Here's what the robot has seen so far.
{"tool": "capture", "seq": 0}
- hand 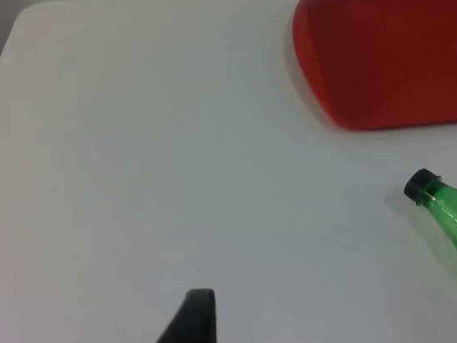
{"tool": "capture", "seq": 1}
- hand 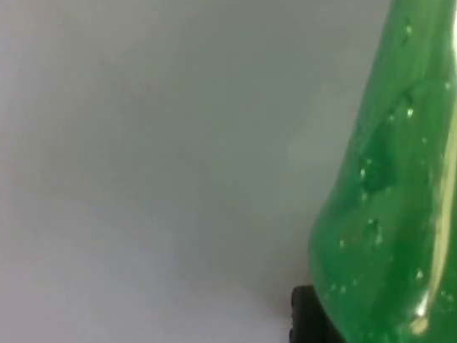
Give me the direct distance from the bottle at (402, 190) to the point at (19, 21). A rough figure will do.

Around 9 cm

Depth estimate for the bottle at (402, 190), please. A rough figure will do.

Around 11 cm

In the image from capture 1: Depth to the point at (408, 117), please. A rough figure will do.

Around 11 cm

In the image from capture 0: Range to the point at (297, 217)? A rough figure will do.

Around 47 cm

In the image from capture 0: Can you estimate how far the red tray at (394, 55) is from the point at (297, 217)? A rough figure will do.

Around 26 cm

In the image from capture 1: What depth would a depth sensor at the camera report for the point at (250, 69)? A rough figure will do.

Around 11 cm

